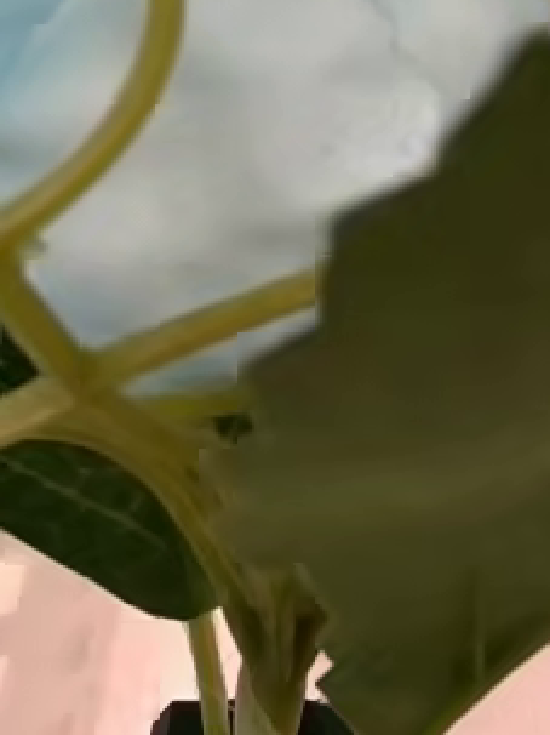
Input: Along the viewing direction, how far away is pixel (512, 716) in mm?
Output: Around 266 mm.
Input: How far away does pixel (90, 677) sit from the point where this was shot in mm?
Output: Around 295 mm.
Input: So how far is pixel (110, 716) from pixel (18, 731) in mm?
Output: Around 41 mm.
